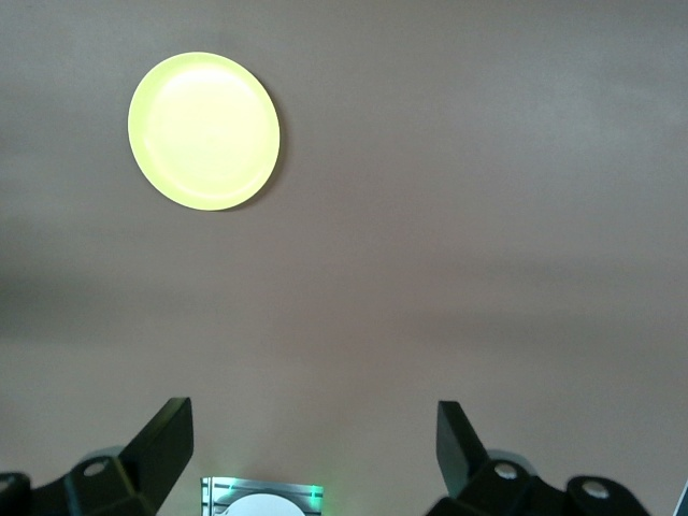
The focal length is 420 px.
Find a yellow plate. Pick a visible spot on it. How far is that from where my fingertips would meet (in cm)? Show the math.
Where the fingertips would meet: pixel (319, 411), depth ≈ 16.4 cm
Yellow plate: pixel (205, 131), depth ≈ 51.4 cm
Forward = object depth − fingertip depth = 51.4 − 16.4 = 35.0 cm
Right of the fingertips ≈ -16.4 cm
Down from the fingertips ≈ -21.9 cm
Distance = √(forward² + right² + down²) = √(35.0² + (-16.4)² + (-21.9)²) = 44.4 cm
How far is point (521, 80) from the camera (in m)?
0.49
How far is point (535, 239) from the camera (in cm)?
54.7
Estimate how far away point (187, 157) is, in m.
0.52
